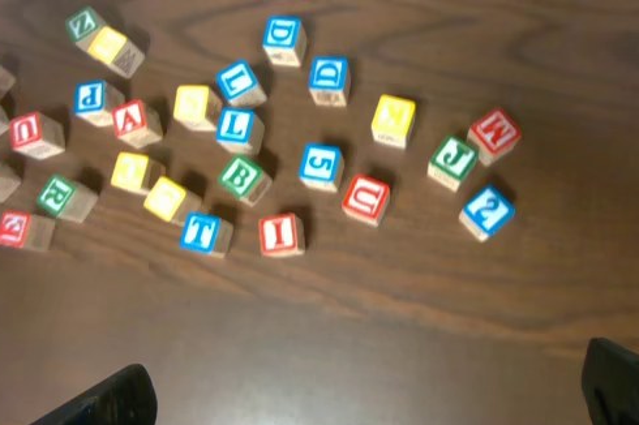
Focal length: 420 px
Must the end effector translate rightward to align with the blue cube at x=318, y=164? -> No
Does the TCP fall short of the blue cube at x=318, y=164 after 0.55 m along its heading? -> No
